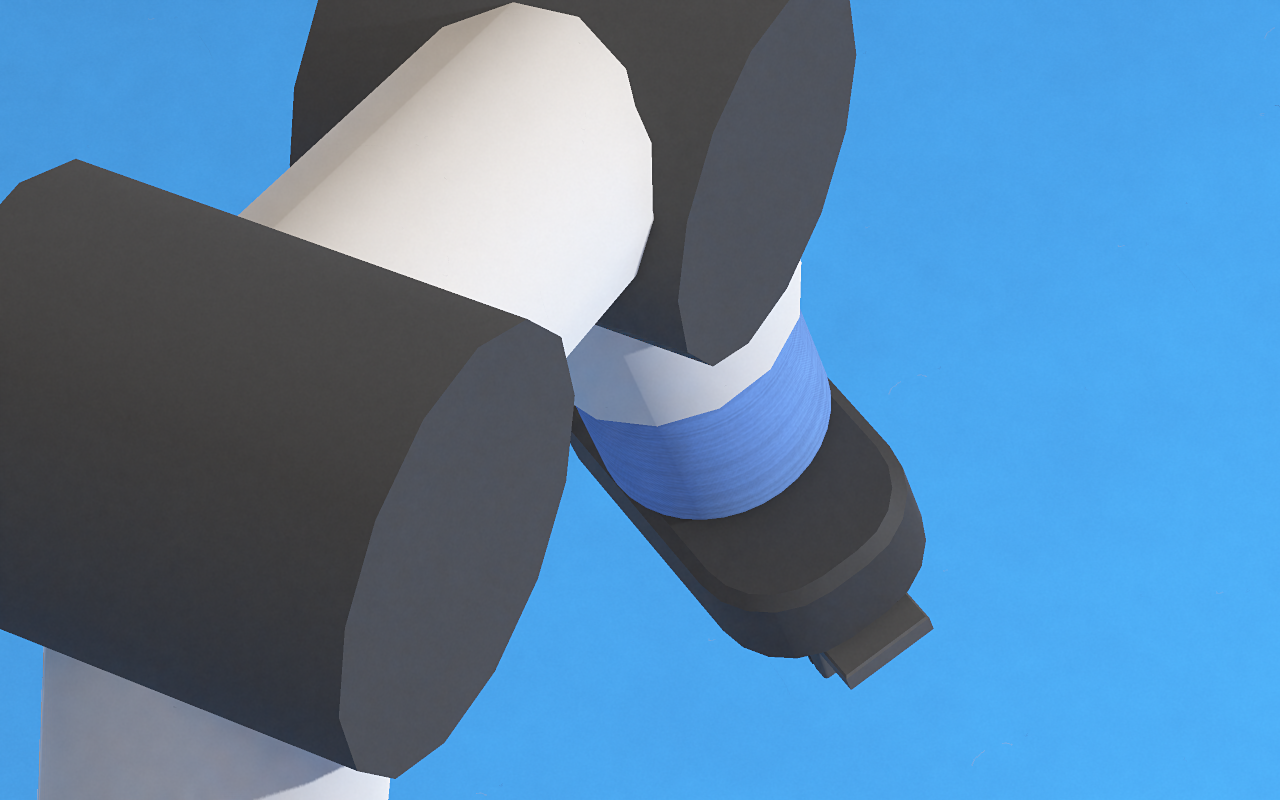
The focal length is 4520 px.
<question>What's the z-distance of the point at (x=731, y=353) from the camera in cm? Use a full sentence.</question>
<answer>From the lens, the point at (x=731, y=353) is about 86.0 centimeters away.</answer>
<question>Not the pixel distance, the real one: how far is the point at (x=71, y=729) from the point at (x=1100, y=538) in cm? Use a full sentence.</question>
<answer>distance from the point at (x=71, y=729) to the point at (x=1100, y=538) is roughly 70.0 centimeters</answer>
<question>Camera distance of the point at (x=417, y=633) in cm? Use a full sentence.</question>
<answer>Relative to the camera, the point at (x=417, y=633) sits at a depth of 69.6 centimeters.</answer>
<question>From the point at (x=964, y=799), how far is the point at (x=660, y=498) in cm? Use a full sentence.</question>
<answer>From the point at (x=964, y=799) to the point at (x=660, y=498) it is 39.2 centimeters.</answer>
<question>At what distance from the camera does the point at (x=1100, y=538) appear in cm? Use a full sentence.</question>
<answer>The range from the camera to the point at (x=1100, y=538) is 138.1 centimeters.</answer>
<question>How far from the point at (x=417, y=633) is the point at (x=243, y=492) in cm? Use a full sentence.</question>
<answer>A straight line from the point at (x=243, y=492) to the point at (x=417, y=633) would be 4.0 centimeters long.</answer>
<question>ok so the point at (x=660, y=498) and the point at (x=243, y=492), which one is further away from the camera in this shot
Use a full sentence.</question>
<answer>Between the point at (x=660, y=498) and the point at (x=243, y=492), the object deeper in the scene is the point at (x=660, y=498).</answer>
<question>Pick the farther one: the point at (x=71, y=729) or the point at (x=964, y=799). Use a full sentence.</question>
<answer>Of the point at (x=71, y=729) and the point at (x=964, y=799), the more remote from the camera is the point at (x=964, y=799).</answer>
